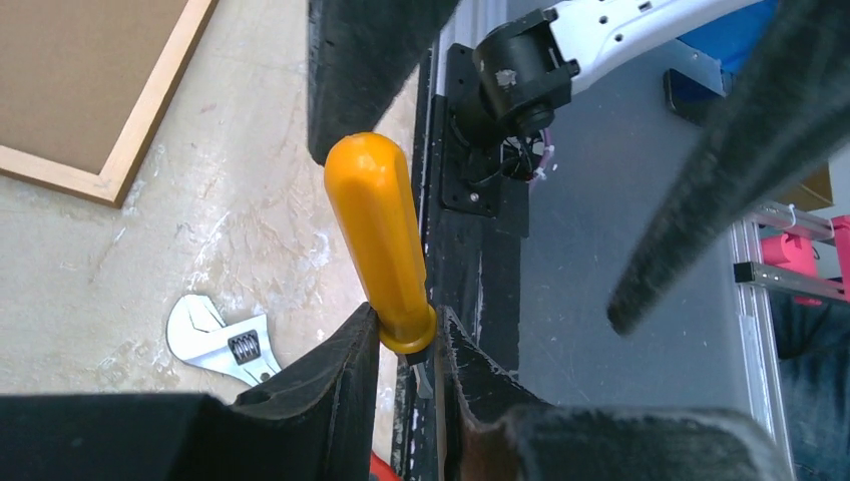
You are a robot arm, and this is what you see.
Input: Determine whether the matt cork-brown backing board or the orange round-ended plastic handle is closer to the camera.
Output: The orange round-ended plastic handle.
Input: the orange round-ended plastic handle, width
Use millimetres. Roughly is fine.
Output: About 16 mm.
